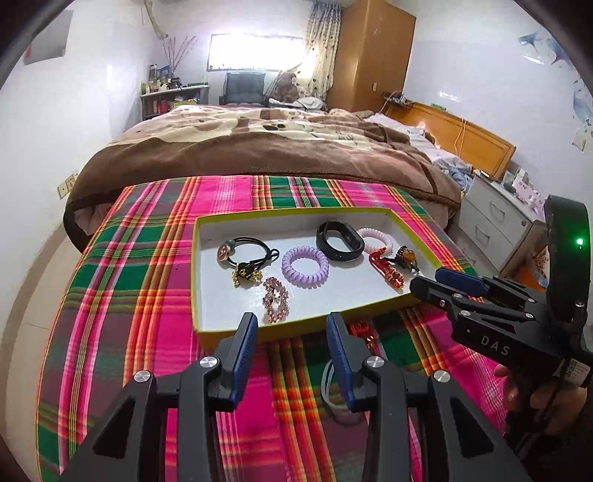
**Question:** So how far away from us is the surface at x=308, y=85 in this picture? Roughly is fine.
**Answer:** The surface at x=308, y=85 sits about 219 cm away.

**Question:** When you look at this photo, can you tell me which of the two, the surface at x=350, y=136 or the surface at x=265, y=305, is positioned farther away from the camera that took it?
**Answer:** The surface at x=350, y=136, it's more distant.

**Question:** Report the depth value at the surface at x=285, y=273. Roughly is fine.
**Answer:** It's roughly 24 cm from the lens.

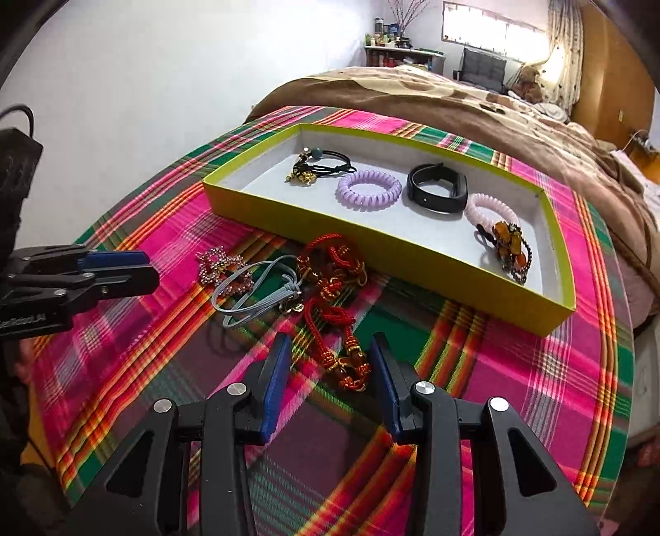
**Question:** So how far away from us is the surface at x=225, y=118 in this picture? Roughly is fine.
**Answer:** The surface at x=225, y=118 sits about 125 cm away.

**Question:** When you look at this photo, can you tell me which of the two, the surface at x=206, y=293 or the surface at x=190, y=145, is positioned farther away from the camera that took it?
**Answer:** The surface at x=190, y=145, it's more distant.

**Question:** Report the depth value at the surface at x=238, y=115. Roughly is fine.
**Answer:** It's roughly 130 cm from the lens.

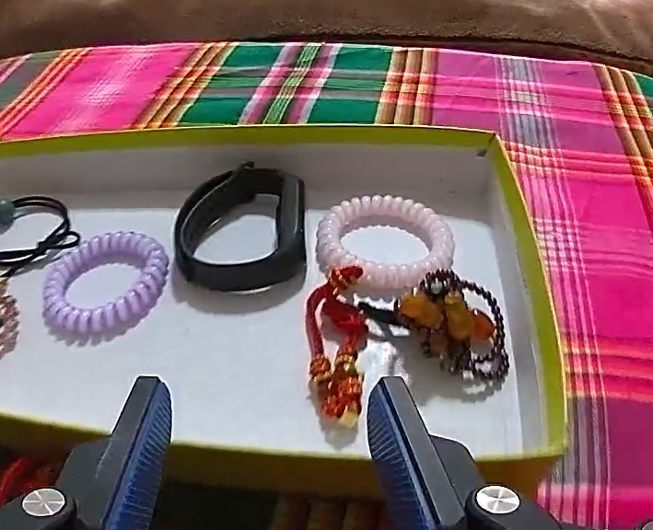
**Question:** So how far away from us is the surface at x=550, y=6 in this picture? Roughly is fine.
**Answer:** The surface at x=550, y=6 sits about 62 cm away.

**Question:** When you look at this photo, can you tell me which of the two, the surface at x=622, y=359 or the surface at x=6, y=432, is positioned farther away from the camera that took it?
**Answer:** The surface at x=622, y=359, it's more distant.

**Question:** Report the depth value at the surface at x=495, y=193. Roughly is fine.
**Answer:** It's roughly 23 cm from the lens.

